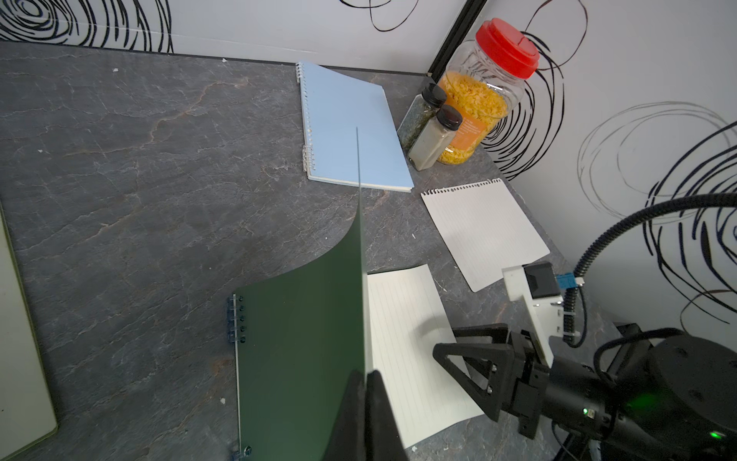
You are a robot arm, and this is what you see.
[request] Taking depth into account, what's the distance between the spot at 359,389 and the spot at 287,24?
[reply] 588 mm.
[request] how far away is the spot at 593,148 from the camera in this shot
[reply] 516 mm.
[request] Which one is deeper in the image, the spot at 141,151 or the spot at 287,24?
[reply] The spot at 287,24.
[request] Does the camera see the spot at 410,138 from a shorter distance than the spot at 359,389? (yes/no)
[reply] No.
